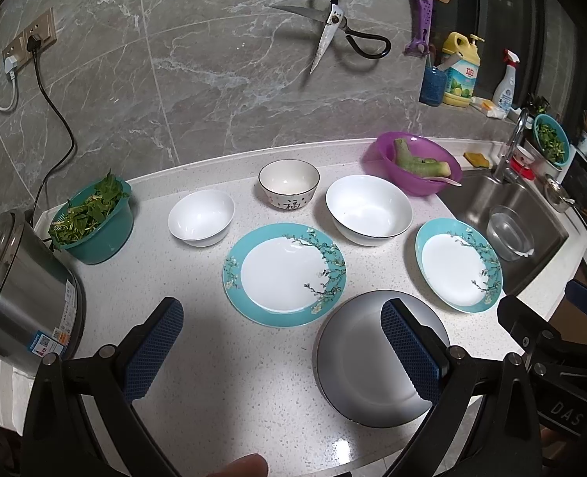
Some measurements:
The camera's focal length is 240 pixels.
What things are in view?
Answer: Bowls, plates, leafy greens, scissors, bottles, a sink and robot grippers
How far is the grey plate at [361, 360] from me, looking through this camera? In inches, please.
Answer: roughly 11.1 inches
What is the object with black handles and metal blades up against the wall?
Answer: A pair of scissors
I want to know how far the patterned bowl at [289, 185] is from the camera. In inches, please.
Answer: roughly 19.1 inches
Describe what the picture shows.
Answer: Two black robot grippers reach over a speckled white kitchen counter set with bowls and plates, beside a metal sink.
